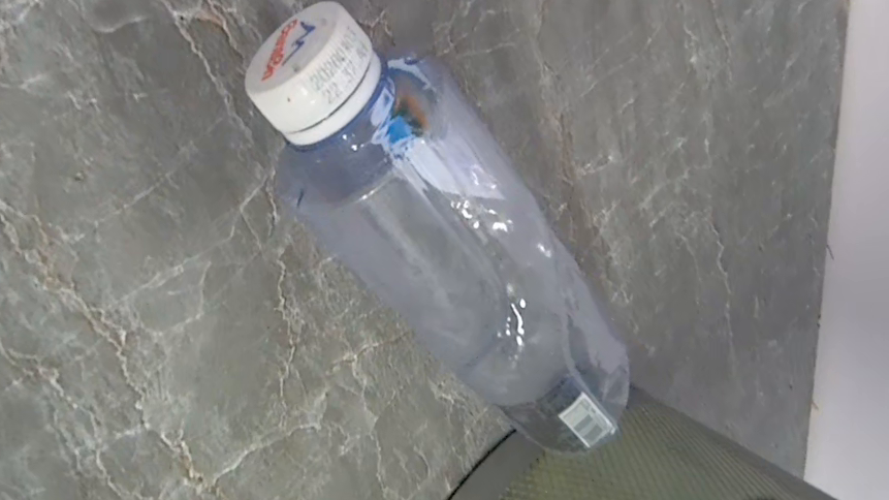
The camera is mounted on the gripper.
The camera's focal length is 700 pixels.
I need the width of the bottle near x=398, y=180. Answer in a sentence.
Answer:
That'd be about 0.050 m.
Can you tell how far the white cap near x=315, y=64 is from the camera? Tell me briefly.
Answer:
About 0.164 m.
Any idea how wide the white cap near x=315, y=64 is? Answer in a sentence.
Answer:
My estimate is 0.031 m.
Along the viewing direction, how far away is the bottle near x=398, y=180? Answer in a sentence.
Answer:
It's about 0.173 m away.
